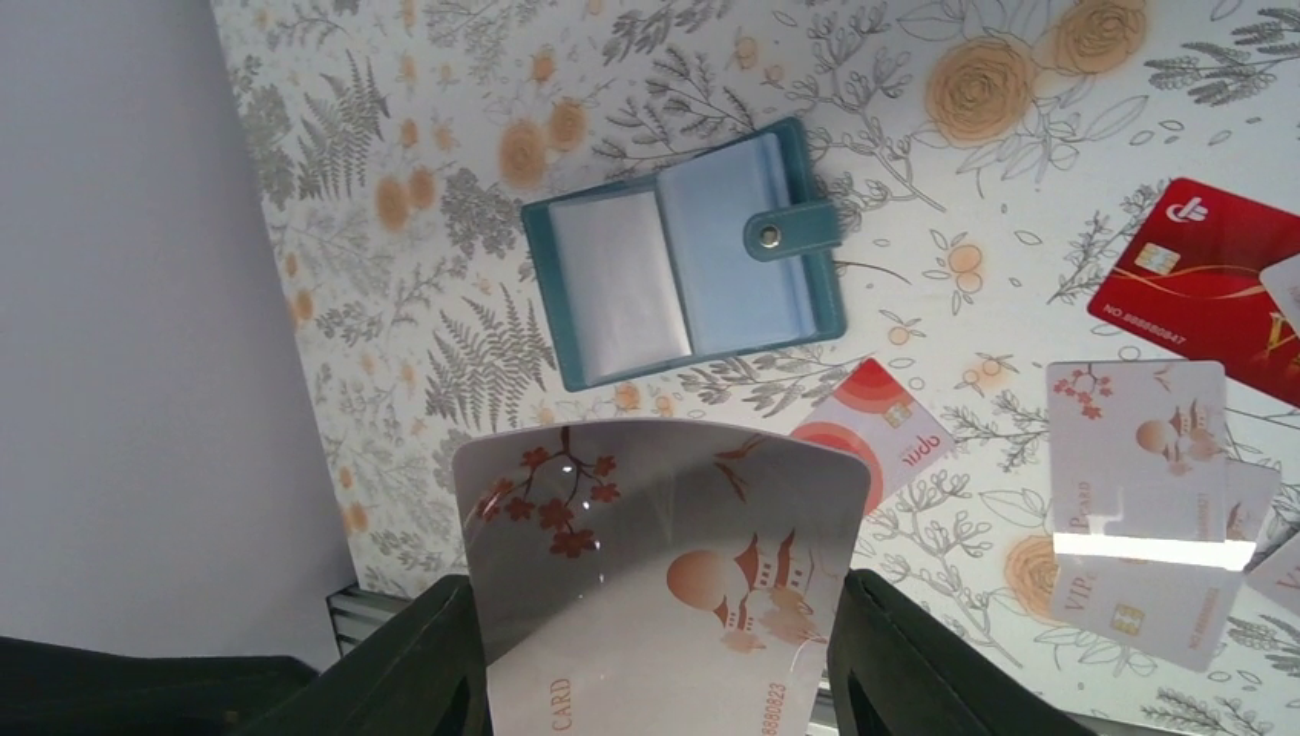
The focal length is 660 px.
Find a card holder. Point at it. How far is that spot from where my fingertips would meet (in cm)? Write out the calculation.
Where the fingertips would meet: pixel (666, 608), depth ≈ 9.5 cm
Card holder: pixel (684, 264), depth ≈ 33.8 cm
Ahead = object depth - fingertip depth = 33.8 - 9.5 = 24.3 cm
Right of the fingertips ≈ 1.4 cm
Down from the fingertips ≈ -9.0 cm
Total distance = sqrt(ahead^2 + right^2 + down^2) = sqrt(24.3^2 + 1.4^2 + (-9.0)^2) = 26.0 cm
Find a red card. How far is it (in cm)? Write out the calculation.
Position in the image: (1179, 292)
Opposite edges: (1192, 358), (1260, 204)
Apparent size = sqrt((1260 - 1192)^2 + (358 - 204)^2) = 168 px
Physical size ≈ 5.4 cm
Depth = focal length * physical size / apparent size = 660 * 5.4 / 168 = 21.2 cm
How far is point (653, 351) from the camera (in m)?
0.353
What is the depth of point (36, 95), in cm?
53.5
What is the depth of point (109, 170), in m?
0.569
